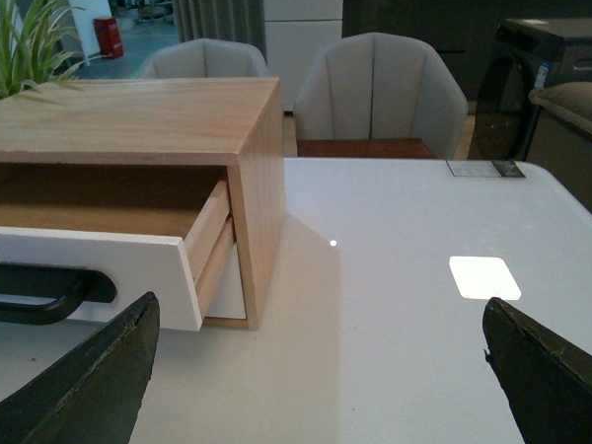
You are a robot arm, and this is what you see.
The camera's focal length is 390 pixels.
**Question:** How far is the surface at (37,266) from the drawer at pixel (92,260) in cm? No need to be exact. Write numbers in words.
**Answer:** four centimetres

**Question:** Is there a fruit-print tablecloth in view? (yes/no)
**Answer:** no

